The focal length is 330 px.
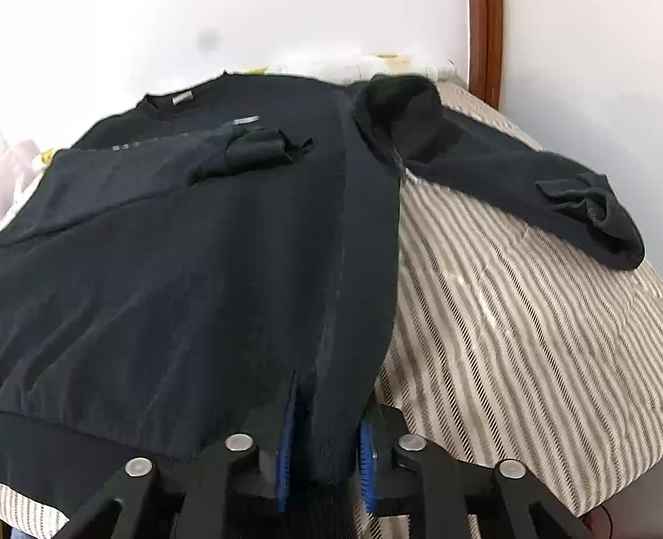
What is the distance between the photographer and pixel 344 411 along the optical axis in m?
0.106

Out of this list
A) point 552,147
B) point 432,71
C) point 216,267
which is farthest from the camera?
point 432,71

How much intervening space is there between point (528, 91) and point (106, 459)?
2.236ft

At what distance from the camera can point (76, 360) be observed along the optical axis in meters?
0.155

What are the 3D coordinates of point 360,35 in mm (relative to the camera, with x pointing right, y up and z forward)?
(60, 464, 536)

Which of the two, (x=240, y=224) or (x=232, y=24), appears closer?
(x=240, y=224)

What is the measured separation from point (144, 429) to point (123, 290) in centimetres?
10.6

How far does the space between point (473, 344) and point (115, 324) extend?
0.220 metres

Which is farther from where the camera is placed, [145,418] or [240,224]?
[240,224]

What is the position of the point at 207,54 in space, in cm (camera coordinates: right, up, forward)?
(-23.1, 41.4, 50.4)

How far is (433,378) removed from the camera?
0.550 feet

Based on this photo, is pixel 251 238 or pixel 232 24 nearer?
pixel 251 238

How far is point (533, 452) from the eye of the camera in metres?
0.132

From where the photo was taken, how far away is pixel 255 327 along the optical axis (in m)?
0.171

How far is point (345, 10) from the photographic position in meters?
0.495

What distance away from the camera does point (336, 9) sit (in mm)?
492

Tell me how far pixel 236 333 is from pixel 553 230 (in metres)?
0.252

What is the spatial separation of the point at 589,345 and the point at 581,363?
0.016 meters

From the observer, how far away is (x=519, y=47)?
0.405m

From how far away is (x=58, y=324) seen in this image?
183 mm

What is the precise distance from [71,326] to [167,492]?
195 mm

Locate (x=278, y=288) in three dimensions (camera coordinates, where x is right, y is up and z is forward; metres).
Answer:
(-0.030, -0.011, 0.188)

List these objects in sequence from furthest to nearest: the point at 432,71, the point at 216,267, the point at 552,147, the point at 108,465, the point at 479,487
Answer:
the point at 432,71 > the point at 552,147 > the point at 216,267 > the point at 108,465 > the point at 479,487
